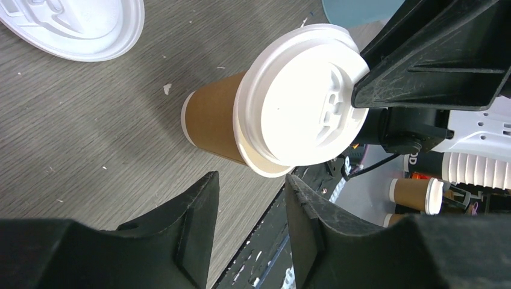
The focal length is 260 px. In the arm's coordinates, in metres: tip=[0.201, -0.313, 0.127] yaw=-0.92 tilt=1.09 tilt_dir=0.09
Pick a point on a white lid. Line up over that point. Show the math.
White lid: at (300, 120)
Where the gripper would land: (160, 164)
Error right in the image ~ 0.025 m
Error up in the image ~ 0.033 m
Image right, in the arm's axes = (cos(yaw), sin(yaw)) = (cos(-0.92), sin(-0.92)) = (0.606, -0.796)
Image up, in the arm's axes = (-sin(yaw), cos(yaw)) = (0.796, 0.606)
Move = error right * image right + error up * image up = 0.025 * (0.606, -0.796) + 0.033 * (0.796, 0.606) = (0.041, 0.000) m
Goal = tip + move = (0.201, -0.313) + (0.041, 0.000) = (0.242, -0.313) m
Length of the move = sqrt(0.041**2 + 0.000**2) = 0.041 m
Lined up already (within 0.02 m)? 0.041 >= 0.02, so no
